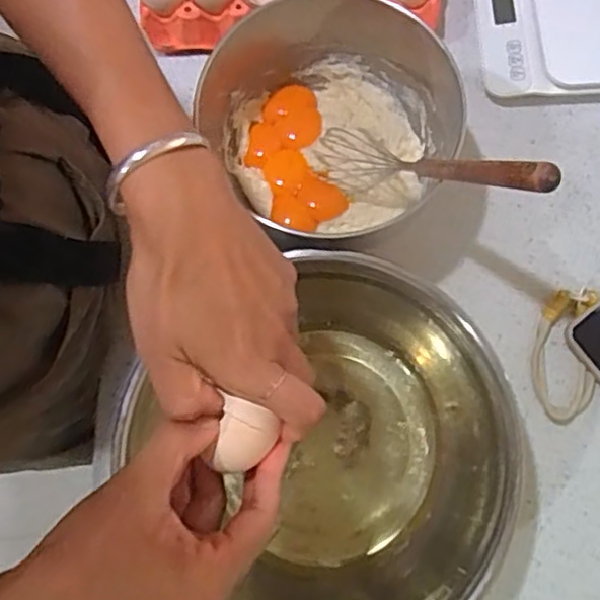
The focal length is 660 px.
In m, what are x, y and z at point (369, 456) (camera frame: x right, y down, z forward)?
(0.061, 0.131, 0.586)

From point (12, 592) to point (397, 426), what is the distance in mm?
346

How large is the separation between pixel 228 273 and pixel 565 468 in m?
0.393

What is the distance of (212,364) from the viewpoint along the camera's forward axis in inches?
12.52

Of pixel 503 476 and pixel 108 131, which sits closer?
pixel 108 131

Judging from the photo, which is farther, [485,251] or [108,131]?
[485,251]

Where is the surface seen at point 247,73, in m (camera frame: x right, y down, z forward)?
(-0.047, -0.204, 0.578)

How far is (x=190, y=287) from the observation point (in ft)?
1.007

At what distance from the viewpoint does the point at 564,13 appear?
0.593m

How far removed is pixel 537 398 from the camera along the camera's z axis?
0.572m

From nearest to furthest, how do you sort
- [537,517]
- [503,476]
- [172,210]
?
[172,210] → [503,476] → [537,517]

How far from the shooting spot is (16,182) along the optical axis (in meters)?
0.458

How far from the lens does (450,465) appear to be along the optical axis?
550 mm

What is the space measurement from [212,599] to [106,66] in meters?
0.244

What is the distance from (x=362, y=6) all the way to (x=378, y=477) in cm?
39.2

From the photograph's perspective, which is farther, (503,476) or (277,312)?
(503,476)

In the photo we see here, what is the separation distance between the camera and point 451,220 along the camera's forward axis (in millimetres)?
605

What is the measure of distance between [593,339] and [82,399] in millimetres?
432

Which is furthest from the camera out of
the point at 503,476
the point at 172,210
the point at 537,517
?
the point at 537,517

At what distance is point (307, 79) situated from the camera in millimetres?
613

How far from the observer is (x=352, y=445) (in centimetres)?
57.9

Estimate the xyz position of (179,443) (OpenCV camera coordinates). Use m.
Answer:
(-0.052, 0.062, 0.311)

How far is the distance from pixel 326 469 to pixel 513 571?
0.560ft
